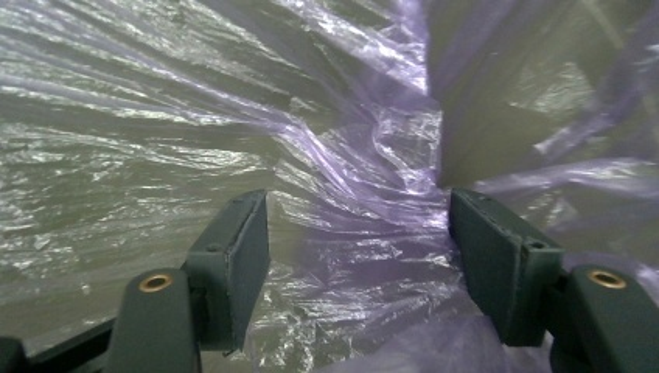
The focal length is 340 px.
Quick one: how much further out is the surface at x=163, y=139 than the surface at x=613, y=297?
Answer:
Roughly 117 mm
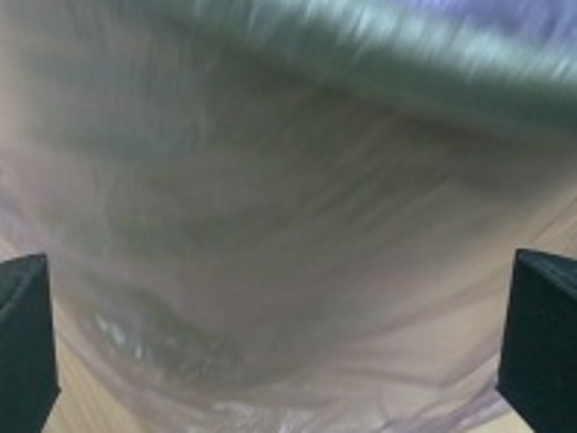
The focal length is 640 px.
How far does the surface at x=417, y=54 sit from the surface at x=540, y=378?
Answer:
Roughly 48 mm
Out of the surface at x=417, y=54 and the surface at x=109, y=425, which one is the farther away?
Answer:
The surface at x=109, y=425
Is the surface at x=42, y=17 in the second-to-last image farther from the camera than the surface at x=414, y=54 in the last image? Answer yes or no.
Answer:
Yes
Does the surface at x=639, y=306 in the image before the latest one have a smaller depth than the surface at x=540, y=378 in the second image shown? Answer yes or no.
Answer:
Yes
